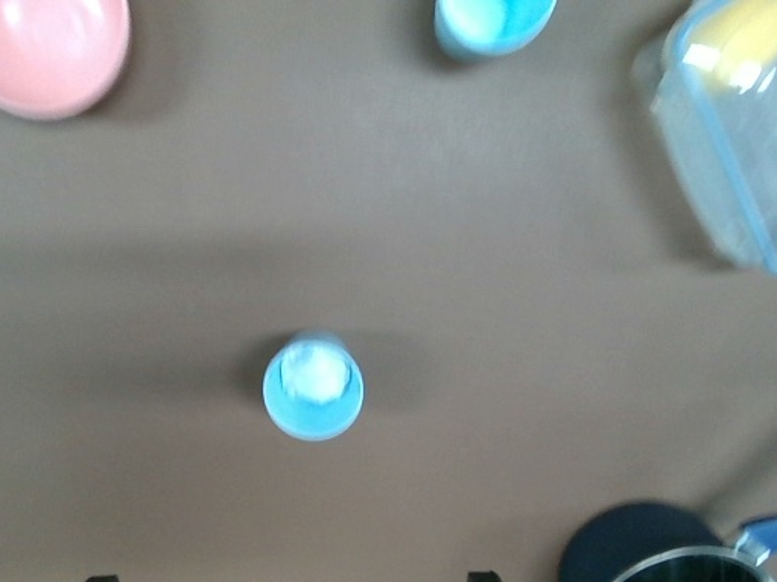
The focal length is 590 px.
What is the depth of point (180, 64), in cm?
44.8
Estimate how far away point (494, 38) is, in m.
0.430
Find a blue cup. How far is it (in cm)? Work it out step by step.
Pixel: (475, 29)
Edges: (435, 31), (540, 31)
Apparent size = 540 − 435 = 105 px
True size ≈ 7.2 cm
Distance = focal length × true size / apparent size = 590 × 7.2 / 105 = 40.5 cm
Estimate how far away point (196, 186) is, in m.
0.477
